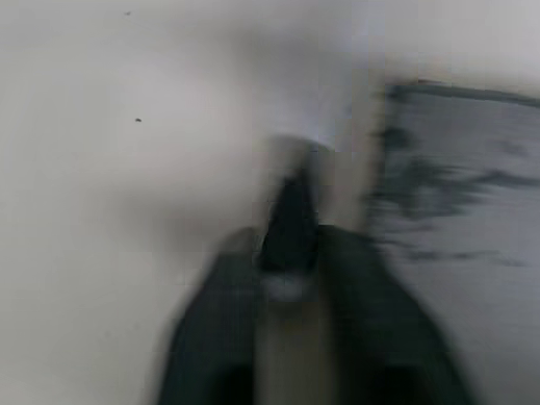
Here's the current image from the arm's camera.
How far does the camera sit from the case at pixel x=481, y=266?
The distance between the lens and the case at pixel x=481, y=266 is 9.0 centimeters.

Distance of the point at x=272, y=226 from the lens?
The estimated depth of the point at x=272, y=226 from the camera is 9.1 centimeters.

Please tell me the depth of the point at x=294, y=196 as seen from the camera.
The point at x=294, y=196 is at a depth of 9.4 centimeters.

Which has the lower depth value, the point at x=487, y=273 or the point at x=369, y=305?
Of the point at x=487, y=273 and the point at x=369, y=305, nearest the camera position is the point at x=369, y=305.

Report the depth value at the point at x=491, y=216.
The point at x=491, y=216 sits 9.6 centimeters from the camera.

Would you say the point at x=182, y=327 is behind the point at x=520, y=141, depth-wise, from the camera's view?
No

